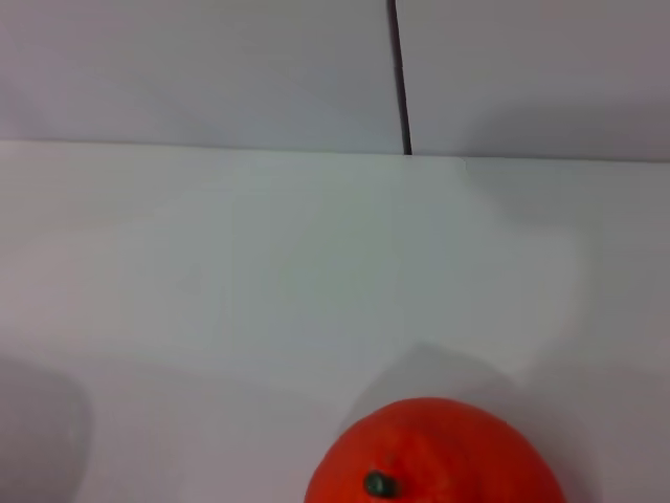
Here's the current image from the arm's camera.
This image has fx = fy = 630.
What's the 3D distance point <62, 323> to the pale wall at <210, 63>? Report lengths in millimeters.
192 millimeters

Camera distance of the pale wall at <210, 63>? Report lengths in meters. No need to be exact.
0.39 meters

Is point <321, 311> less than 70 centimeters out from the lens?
yes

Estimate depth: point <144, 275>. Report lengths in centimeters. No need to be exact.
42 centimeters

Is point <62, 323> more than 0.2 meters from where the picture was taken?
yes

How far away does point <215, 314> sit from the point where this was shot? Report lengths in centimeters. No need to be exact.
39 centimeters

